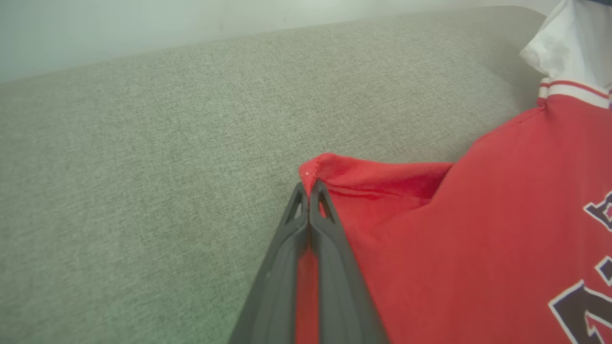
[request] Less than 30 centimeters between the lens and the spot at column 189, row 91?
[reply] Yes
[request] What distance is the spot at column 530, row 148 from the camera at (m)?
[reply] 0.171 meters or so.
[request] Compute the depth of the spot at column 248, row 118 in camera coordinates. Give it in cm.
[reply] Looks like 16.0 centimeters.
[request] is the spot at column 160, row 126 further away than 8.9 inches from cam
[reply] No
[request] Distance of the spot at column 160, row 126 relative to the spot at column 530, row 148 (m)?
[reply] roughly 0.268 meters
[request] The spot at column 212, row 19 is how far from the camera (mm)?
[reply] Roughly 315 millimeters.
